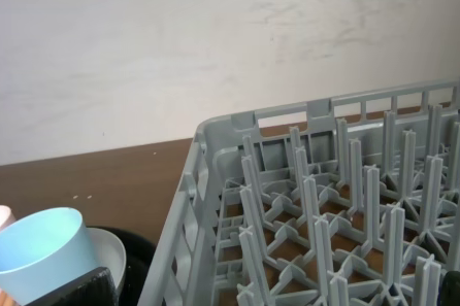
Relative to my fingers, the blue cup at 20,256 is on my left.
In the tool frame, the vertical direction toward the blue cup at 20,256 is down.
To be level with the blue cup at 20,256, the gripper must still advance 6.2 in.
